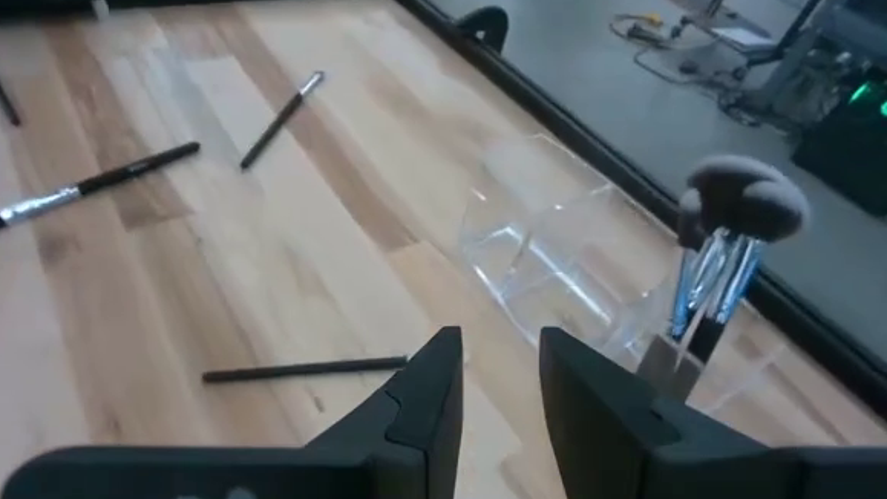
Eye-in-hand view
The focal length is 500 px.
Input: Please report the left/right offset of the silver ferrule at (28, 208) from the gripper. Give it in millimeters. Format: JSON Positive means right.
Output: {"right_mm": -262}
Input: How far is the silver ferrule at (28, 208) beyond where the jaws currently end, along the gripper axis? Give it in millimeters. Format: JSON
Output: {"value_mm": 186}
